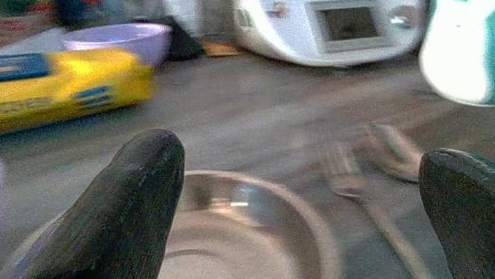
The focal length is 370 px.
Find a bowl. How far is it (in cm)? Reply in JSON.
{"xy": [147, 41], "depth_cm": 49.4}
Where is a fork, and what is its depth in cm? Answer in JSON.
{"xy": [345, 179], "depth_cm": 27.9}
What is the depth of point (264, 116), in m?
0.39
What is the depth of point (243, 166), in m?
0.30
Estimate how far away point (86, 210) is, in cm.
6.3
